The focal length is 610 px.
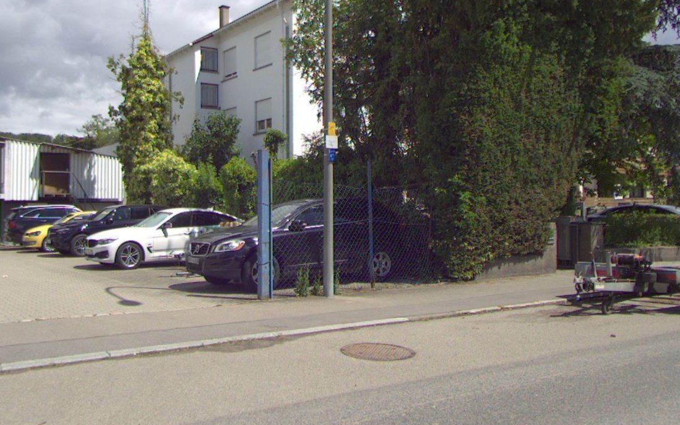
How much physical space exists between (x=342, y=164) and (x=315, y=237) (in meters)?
4.98

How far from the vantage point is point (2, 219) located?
2255cm

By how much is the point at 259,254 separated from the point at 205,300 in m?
1.10

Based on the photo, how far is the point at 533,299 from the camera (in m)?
10.4

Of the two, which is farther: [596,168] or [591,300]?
[596,168]

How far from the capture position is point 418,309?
8.92 metres

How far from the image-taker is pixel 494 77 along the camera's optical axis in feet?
39.4

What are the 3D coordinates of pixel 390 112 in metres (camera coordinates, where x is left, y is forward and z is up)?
(-1.03, 13.06, 2.02)

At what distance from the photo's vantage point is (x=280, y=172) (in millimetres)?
16762

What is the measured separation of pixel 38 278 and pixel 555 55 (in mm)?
11512

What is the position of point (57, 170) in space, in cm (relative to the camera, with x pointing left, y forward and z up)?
(1315, 2677, 187)

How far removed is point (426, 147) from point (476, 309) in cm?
400

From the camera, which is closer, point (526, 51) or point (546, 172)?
point (526, 51)

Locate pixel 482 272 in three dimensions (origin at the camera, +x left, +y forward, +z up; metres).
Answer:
(-2.84, 12.97, -1.16)

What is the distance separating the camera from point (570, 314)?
29.5 ft

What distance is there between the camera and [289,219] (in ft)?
36.7

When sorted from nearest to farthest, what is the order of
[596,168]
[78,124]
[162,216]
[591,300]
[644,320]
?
1. [644,320]
2. [591,300]
3. [162,216]
4. [596,168]
5. [78,124]

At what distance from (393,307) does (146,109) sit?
64.0ft

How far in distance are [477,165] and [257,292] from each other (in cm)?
524

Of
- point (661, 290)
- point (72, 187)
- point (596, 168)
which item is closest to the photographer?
point (661, 290)

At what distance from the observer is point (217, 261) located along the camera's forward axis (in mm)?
10378

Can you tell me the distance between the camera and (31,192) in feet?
85.1

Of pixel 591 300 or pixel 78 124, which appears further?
pixel 78 124
